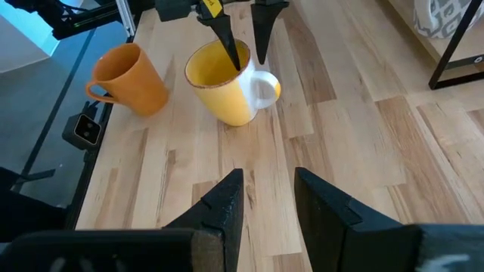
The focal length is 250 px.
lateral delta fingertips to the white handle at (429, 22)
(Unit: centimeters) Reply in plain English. The side-to-side move that centers the gripper on the white handle at (429, 22) is 20.2 cm to the right.
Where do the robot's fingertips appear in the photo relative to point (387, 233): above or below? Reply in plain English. In the photo, the robot's fingertips are above point (387, 233).
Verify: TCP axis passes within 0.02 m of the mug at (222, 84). no
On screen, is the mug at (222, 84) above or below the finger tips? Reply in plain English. The mug at (222, 84) appears above the finger tips in the image.
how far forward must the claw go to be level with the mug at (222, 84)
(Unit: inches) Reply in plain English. The gripper's remaining advance to be level with the mug at (222, 84) is 7.6 in.
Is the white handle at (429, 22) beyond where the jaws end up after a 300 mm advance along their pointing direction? no
